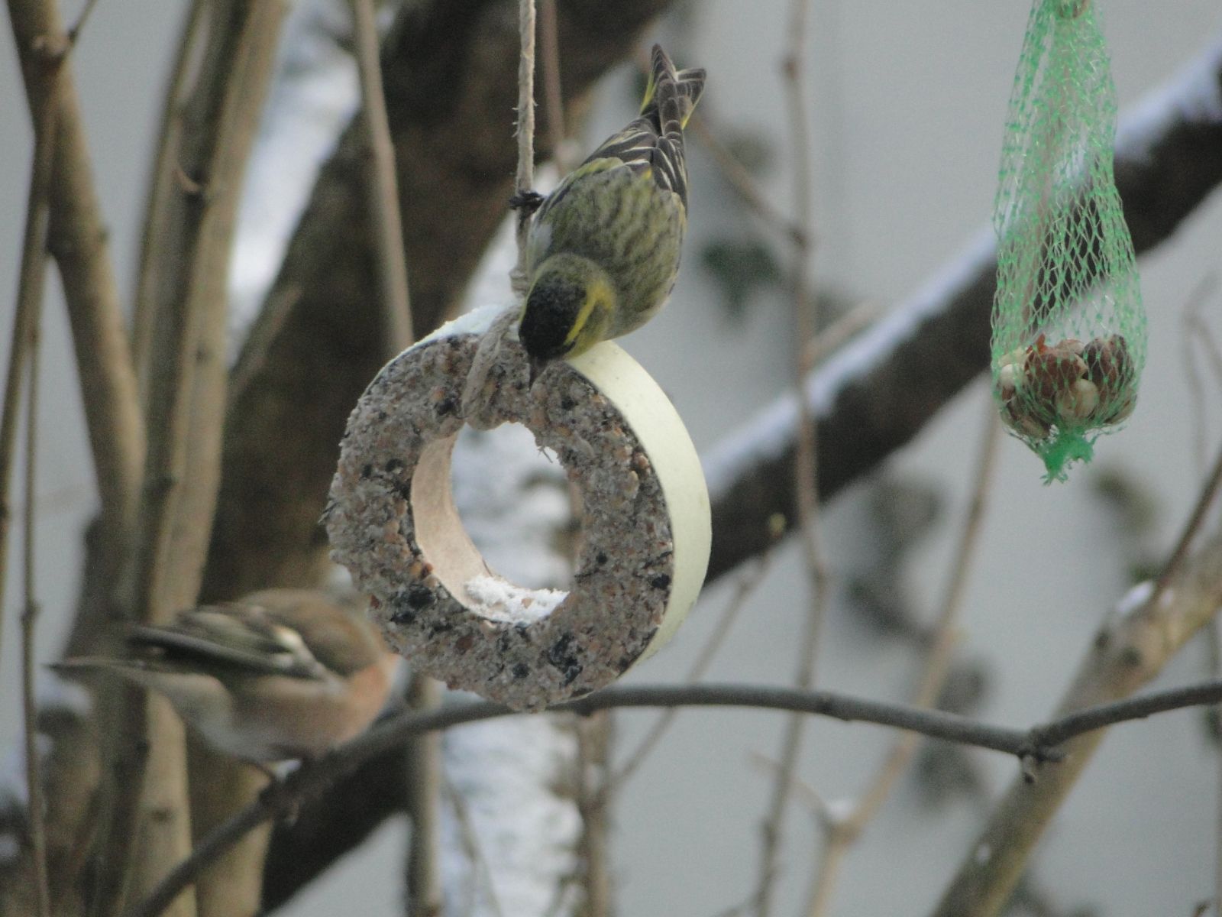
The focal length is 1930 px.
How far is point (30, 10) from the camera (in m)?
0.69
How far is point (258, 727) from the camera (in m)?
0.91
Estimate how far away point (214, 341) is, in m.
0.86
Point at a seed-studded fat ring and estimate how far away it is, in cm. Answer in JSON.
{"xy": [451, 570], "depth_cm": 67.9}
